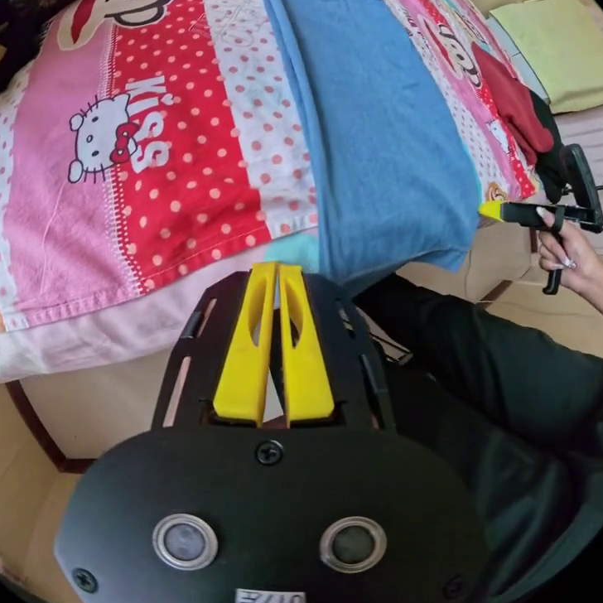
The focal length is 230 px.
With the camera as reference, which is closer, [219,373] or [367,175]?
[219,373]

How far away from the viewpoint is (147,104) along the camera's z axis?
112mm

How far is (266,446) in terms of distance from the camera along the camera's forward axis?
52 millimetres

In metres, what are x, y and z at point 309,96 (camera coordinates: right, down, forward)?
(0.011, -0.175, 0.152)

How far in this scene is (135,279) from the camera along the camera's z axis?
0.447 ft

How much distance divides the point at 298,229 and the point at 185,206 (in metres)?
0.081

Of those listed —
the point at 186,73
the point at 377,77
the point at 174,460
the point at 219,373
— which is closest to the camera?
the point at 174,460

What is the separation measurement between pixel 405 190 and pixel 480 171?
17.5 centimetres

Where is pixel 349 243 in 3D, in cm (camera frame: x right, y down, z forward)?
(4.0, -4.7, 18.4)

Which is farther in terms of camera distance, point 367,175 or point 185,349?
point 367,175

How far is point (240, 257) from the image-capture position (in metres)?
0.160

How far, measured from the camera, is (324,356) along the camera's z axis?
81 mm

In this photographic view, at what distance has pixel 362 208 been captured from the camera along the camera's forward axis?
18.0 centimetres

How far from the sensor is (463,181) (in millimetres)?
225

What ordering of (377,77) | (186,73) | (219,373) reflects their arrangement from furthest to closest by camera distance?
(377,77)
(186,73)
(219,373)

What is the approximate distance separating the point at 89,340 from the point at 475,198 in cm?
43.6

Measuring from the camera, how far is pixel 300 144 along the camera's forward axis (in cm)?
15.5

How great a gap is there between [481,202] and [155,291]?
0.378 m

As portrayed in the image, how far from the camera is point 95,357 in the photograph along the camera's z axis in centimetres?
15.0

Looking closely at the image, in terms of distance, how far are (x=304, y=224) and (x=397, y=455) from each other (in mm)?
152

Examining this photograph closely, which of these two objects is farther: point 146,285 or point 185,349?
point 146,285

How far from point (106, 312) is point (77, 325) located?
0.096 feet

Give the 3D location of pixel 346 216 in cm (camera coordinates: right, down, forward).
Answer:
(3.7, -6.6, 17.6)
